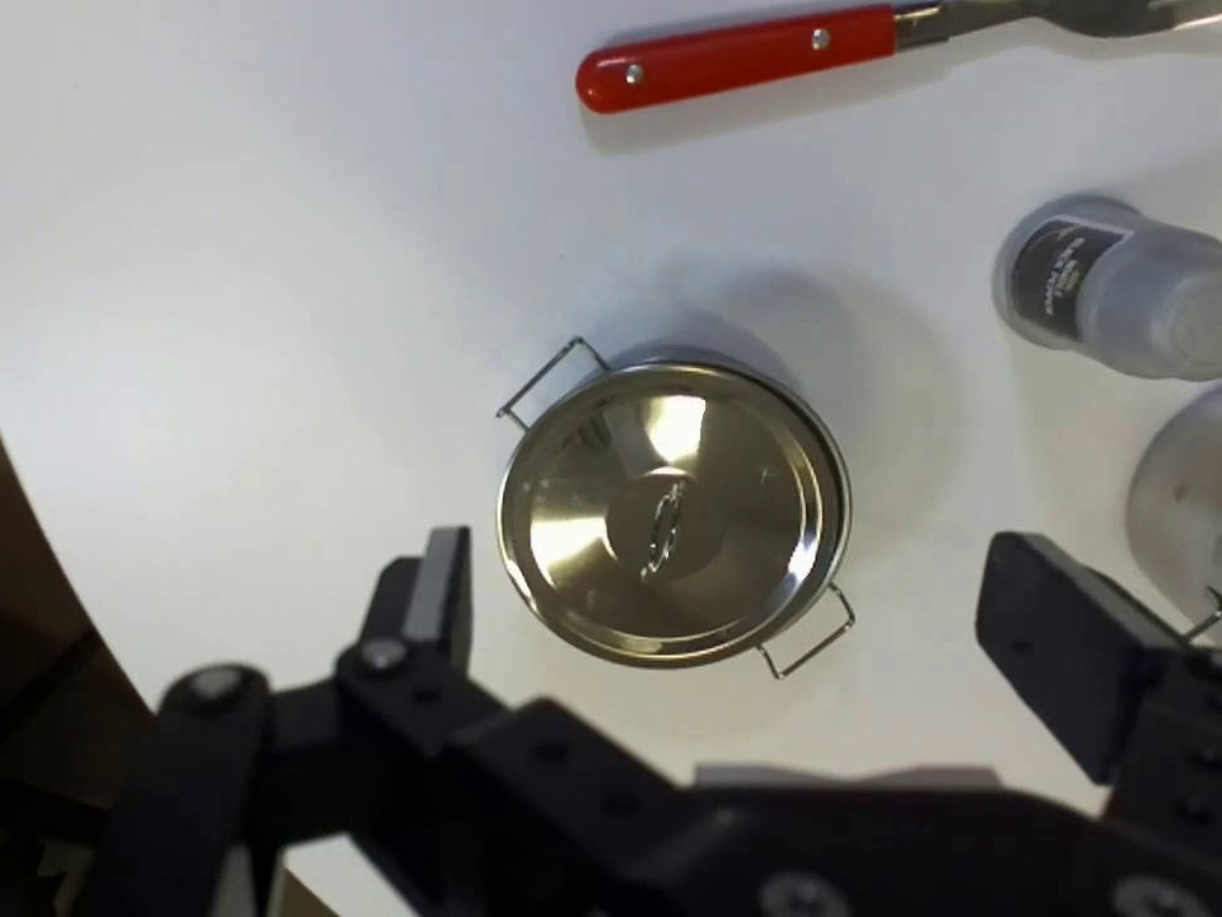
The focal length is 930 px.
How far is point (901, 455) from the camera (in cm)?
30.6
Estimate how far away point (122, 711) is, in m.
1.329
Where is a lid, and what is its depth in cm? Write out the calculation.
Position in the image: (674, 517)
Edges: (498, 514), (849, 514)
Size in the image = 849 - 498 = 351 px
Physical size ~ 10.5 cm
Distance = focal length * physical size / size in the image = 930 * 10.5 / 351 = 27.8 cm
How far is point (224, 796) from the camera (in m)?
0.091
